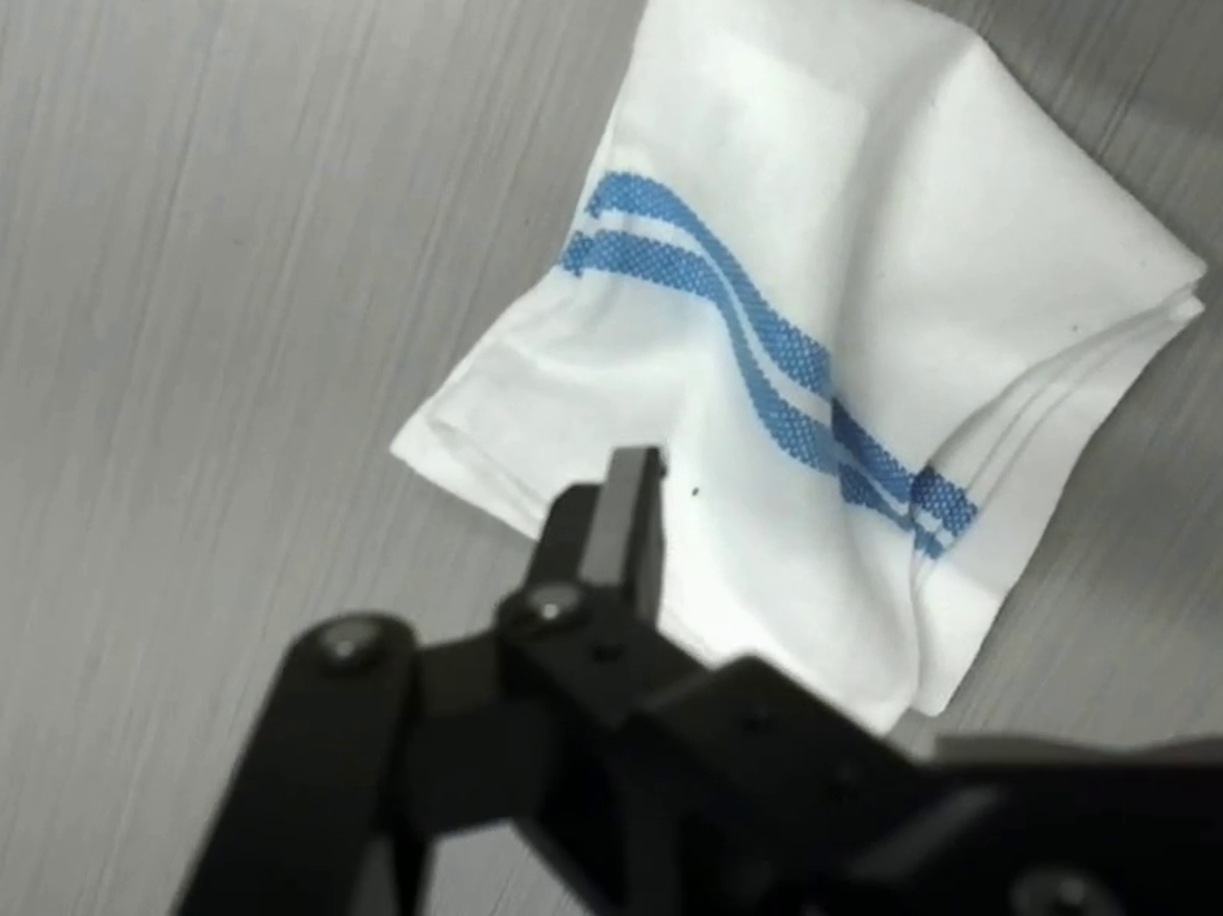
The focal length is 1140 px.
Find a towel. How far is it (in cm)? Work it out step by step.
Pixel: (859, 302)
Opposite edges: (584, 184), (1061, 490)
Span in pixels = √((1061 - 584)² + (490 - 184)²) = 567 px
Real span ≈ 13.7 cm
Distance = focal length × real span / span in pixels = 1140 × 13.7 / 567 = 27.5 cm
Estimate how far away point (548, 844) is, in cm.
11.4
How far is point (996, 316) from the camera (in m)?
0.260
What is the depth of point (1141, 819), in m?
0.090
